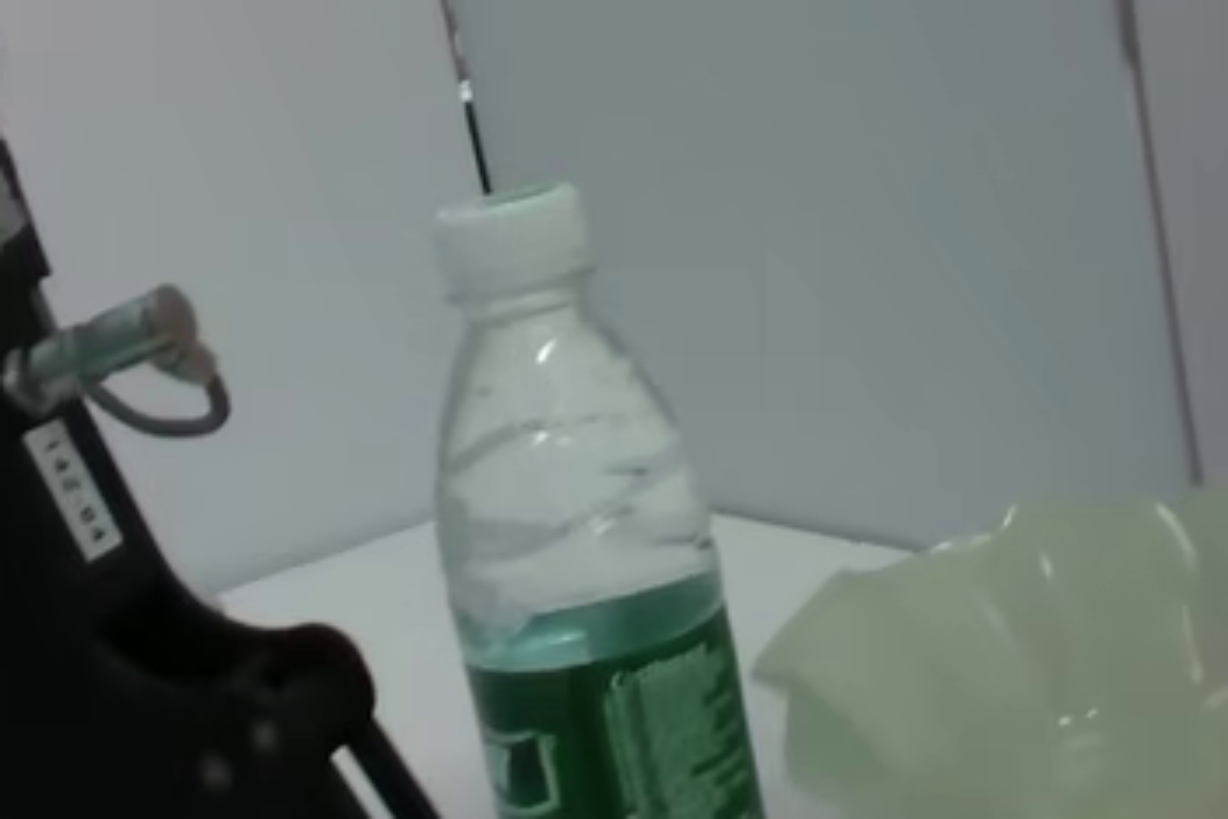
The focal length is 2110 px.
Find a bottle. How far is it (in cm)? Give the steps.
Position in the image: (572, 512)
Edge pixels: (459, 627), (720, 572)
Size in the image = √((720 − 459)² + (627 − 572)²) = 267 px
Real size ≈ 5.7 cm
Distance from the camera = focal length × real size ÷ size in the image = 2110 × 5.7 ÷ 267 = 45.0 cm
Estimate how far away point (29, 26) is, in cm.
82.9
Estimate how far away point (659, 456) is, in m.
0.448
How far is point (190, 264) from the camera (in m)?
0.870
